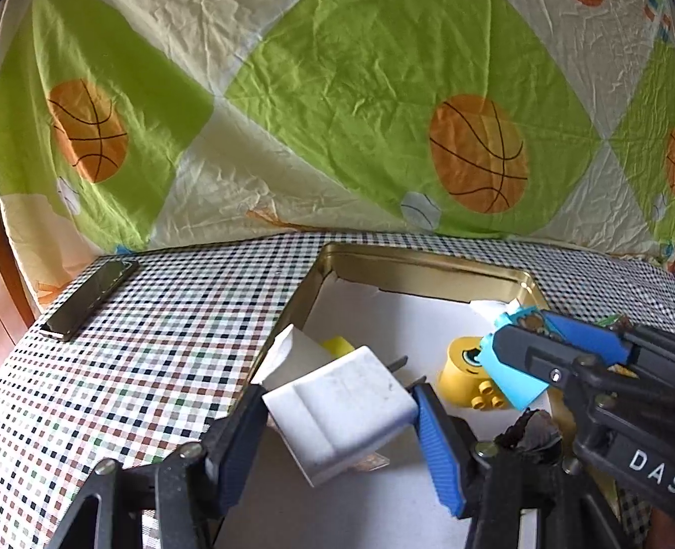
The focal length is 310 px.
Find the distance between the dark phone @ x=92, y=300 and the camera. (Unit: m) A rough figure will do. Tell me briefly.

The range from the camera to the dark phone @ x=92, y=300 is 0.28 m.

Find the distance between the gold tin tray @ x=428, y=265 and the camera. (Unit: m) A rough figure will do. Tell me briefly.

The range from the camera to the gold tin tray @ x=428, y=265 is 0.27 m.

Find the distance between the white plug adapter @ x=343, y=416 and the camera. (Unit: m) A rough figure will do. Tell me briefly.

The range from the camera to the white plug adapter @ x=343, y=416 is 0.10 m.

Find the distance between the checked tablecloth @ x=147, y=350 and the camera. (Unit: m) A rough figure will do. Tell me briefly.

The range from the camera to the checked tablecloth @ x=147, y=350 is 0.22 m.

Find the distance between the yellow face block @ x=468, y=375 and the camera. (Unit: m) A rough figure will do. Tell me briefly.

The range from the camera to the yellow face block @ x=468, y=375 is 0.16 m.

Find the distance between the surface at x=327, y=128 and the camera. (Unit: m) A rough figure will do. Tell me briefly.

The range from the camera to the surface at x=327, y=128 is 0.32 m.

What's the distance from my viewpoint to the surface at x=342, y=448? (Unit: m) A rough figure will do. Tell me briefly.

In this image, the depth of the surface at x=342, y=448 is roughly 0.09 m.

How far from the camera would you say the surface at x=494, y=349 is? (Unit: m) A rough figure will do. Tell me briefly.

From the lens, the surface at x=494, y=349 is about 0.12 m away.

